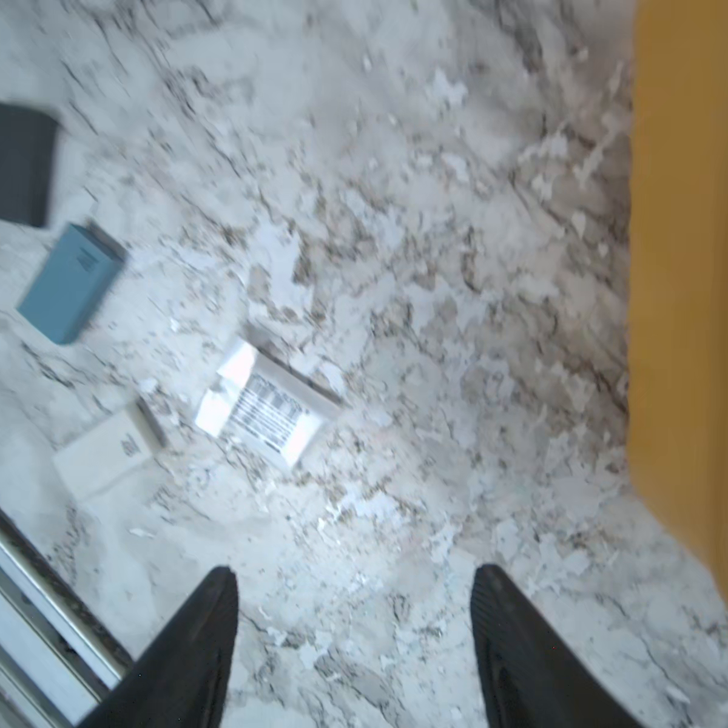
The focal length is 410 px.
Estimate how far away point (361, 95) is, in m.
0.164
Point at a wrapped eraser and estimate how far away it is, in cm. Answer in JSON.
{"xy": [269, 410], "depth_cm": 17.0}
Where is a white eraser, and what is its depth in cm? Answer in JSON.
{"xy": [105, 454], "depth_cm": 18.2}
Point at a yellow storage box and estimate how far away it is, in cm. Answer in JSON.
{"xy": [685, 252], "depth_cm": 12.2}
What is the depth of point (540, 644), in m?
0.071
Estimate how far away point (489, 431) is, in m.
0.176
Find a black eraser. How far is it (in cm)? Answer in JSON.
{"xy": [17, 164], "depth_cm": 17.0}
